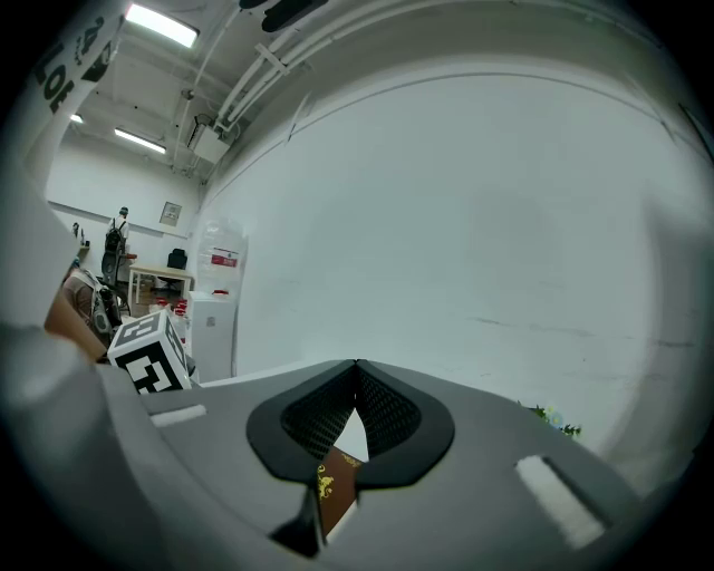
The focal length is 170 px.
(1) Compute the depth of the point at (228,212) in camera coordinates.
Solution: about 139.7cm
(2) Compute the depth of the point at (436,134) in camera coordinates.
Solution: about 46.7cm
(3) Compute the depth of the point at (462,249) in camera coordinates.
Solution: about 41.0cm
(4) Compute the depth of the point at (248,289) in camera coordinates.
Solution: about 90.7cm
(5) Compute the depth of the point at (441,265) in camera coordinates.
Solution: about 43.3cm
(6) Compute the depth of the point at (241,143) in camera coordinates.
Solution: about 193.5cm
